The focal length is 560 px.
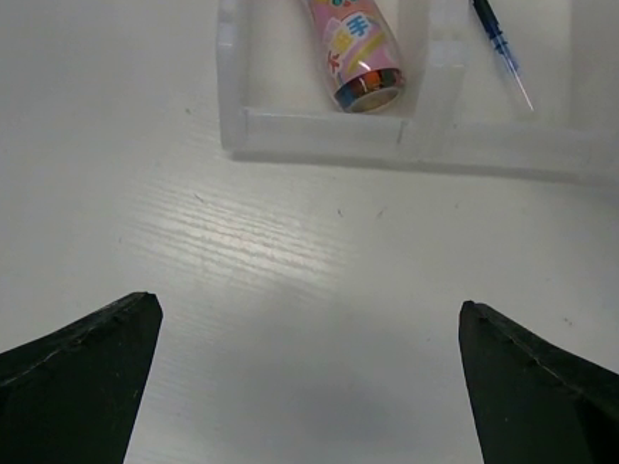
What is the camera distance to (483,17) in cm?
37.0

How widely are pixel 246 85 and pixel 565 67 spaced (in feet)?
0.708

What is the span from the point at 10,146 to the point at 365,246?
0.232 metres

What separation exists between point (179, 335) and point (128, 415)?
0.222 m

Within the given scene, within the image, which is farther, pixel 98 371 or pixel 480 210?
pixel 480 210

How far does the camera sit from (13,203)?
352 millimetres

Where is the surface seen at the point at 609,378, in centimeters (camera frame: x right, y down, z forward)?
(5.0, 2.4, 9.0)

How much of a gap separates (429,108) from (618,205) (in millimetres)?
163

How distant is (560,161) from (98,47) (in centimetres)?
30.0

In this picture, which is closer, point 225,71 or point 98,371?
point 98,371

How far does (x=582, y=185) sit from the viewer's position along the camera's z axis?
0.369 metres

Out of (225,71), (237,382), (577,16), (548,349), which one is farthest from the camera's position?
(577,16)

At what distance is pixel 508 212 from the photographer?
0.365m

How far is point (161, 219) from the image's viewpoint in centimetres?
35.5

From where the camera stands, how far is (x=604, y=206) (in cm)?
36.8

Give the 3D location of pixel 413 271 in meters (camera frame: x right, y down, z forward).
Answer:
(0.068, 0.026, 0.359)

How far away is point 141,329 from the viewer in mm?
139

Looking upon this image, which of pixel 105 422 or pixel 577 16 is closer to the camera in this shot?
pixel 105 422

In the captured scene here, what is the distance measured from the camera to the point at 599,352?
359mm

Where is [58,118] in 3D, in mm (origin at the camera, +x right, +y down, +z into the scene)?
(-158, -72, 358)

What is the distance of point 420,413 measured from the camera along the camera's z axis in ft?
1.150

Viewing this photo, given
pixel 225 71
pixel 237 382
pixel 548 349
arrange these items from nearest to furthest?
pixel 548 349, pixel 225 71, pixel 237 382

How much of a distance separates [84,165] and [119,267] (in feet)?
0.224
